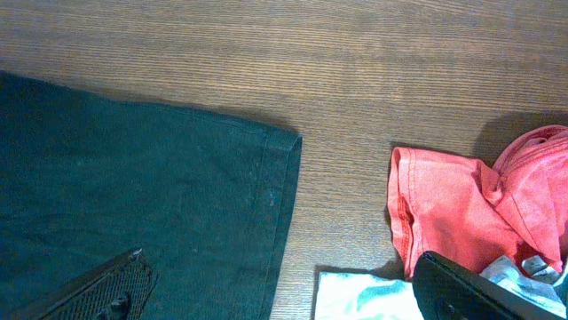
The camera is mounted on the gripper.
**Question:** Is the black cloth at pixel x=162, y=178 within a radius of 80mm around the gripper fingertips?
[A] Yes
[B] No
**Answer:** [B] No

